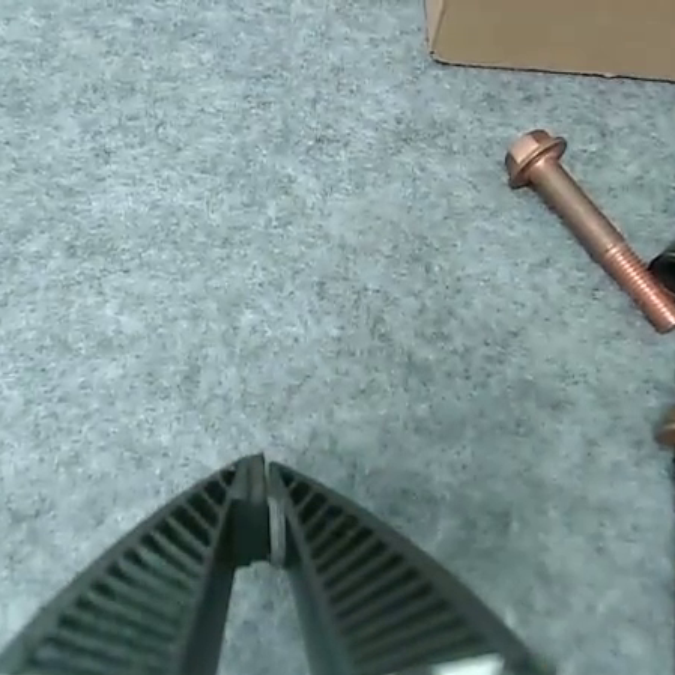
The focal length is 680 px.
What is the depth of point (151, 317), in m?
0.193
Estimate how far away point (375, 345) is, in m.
0.194
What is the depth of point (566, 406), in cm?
19.0
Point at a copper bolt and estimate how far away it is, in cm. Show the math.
Pixel: (535, 154)
Edge pixels: (520, 138), (646, 318)
Apparent size = sqrt((646 - 520)^2 + (318 - 138)^2) = 220 px
Physical size: about 6.8 cm
Depth = focal length * physical size / apparent size = 680 * 6.8 / 220 = 21.0 cm
